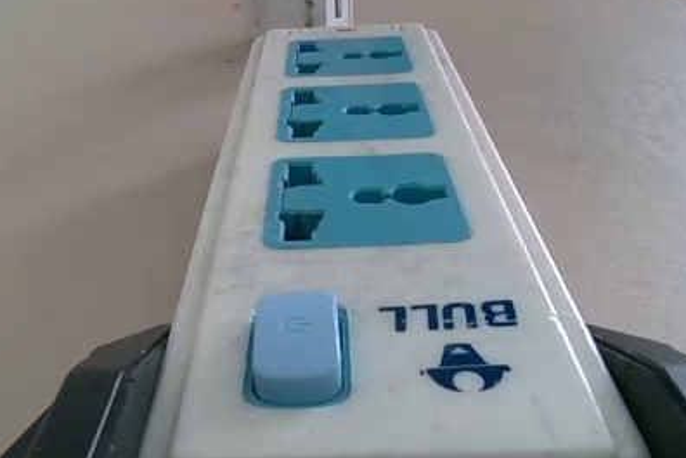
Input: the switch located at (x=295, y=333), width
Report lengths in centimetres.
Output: 1.1 centimetres
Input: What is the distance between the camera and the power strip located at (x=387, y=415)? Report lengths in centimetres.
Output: 7.7 centimetres
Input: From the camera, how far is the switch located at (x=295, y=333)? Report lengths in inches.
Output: 3.3 inches
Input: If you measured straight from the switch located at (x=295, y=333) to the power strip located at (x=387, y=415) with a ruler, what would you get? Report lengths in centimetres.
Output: 1.5 centimetres
